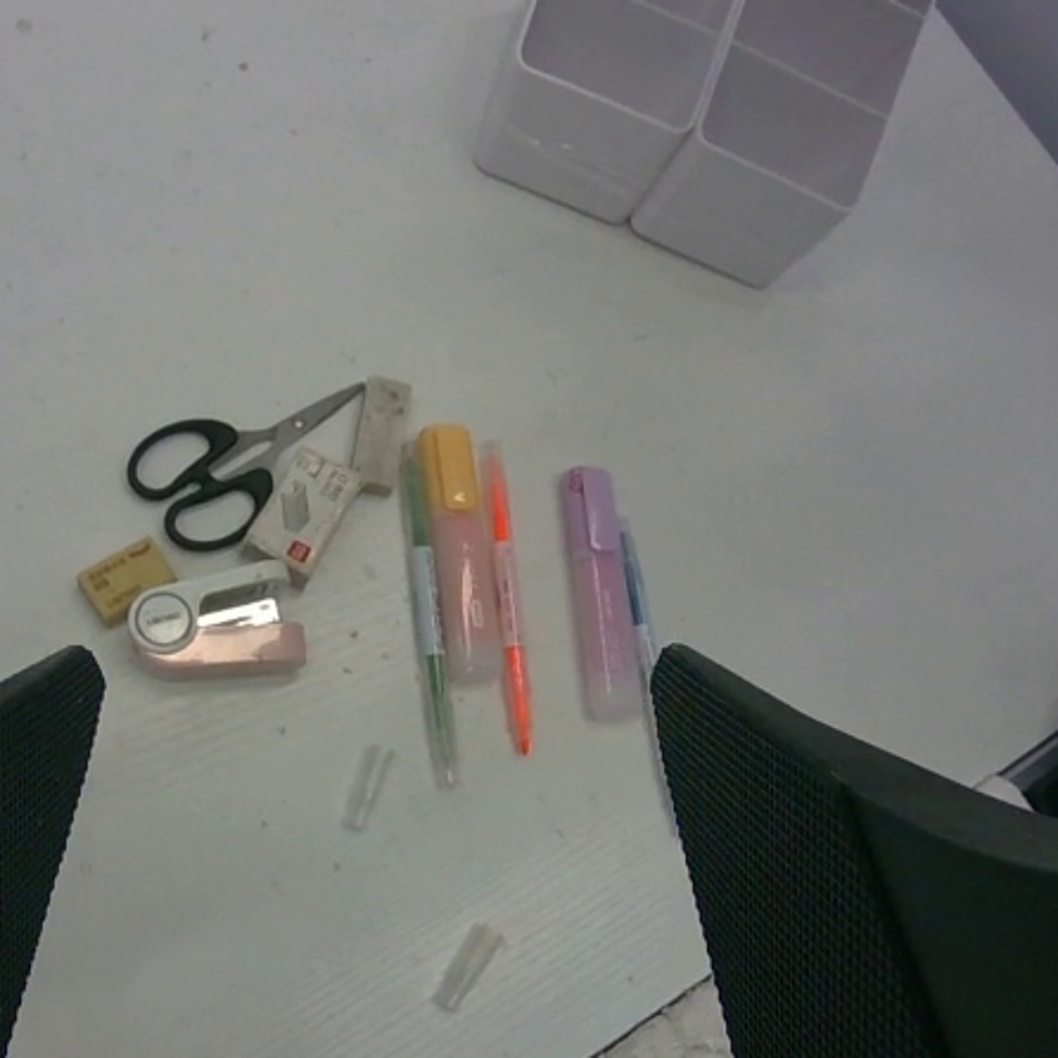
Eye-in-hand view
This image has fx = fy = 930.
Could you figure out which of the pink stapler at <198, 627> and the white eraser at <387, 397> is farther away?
The white eraser.
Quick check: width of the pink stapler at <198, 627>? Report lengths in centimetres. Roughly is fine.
4 cm.
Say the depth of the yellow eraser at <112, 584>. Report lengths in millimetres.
357 mm.
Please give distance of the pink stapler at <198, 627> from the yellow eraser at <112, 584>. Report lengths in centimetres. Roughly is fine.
4 cm.
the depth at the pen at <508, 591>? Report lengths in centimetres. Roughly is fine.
41 cm.
